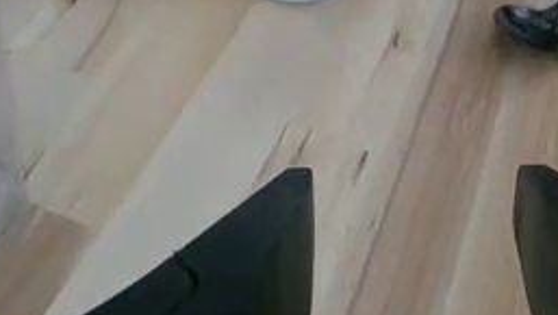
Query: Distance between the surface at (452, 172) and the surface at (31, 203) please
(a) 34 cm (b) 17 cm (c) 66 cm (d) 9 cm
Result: b
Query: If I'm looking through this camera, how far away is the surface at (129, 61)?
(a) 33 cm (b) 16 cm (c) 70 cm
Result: a
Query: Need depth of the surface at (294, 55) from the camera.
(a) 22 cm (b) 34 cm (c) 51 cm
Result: b
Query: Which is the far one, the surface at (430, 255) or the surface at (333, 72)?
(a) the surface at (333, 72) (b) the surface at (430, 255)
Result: a
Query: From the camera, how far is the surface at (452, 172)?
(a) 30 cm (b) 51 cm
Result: a
